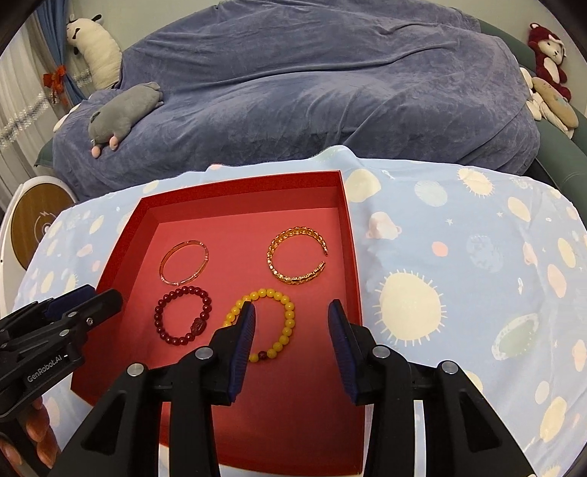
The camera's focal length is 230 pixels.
1. Of the two, the spot at pixel (381, 391) and the spot at pixel (363, 227), which one is farther back?
The spot at pixel (363, 227).
2. Check whether the camera can see an open gold cuff. Answer yes or no.
Yes.
3. Find a light blue patterned cloth. Give the pixel, then the depth in centimetres. Don't guess: give "NOT_FOUND" if it isn't shown.
(461, 280), 18.1 cm
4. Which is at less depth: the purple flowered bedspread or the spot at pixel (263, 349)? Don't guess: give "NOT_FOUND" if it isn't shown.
NOT_FOUND
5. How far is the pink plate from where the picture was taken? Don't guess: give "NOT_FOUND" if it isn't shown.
NOT_FOUND
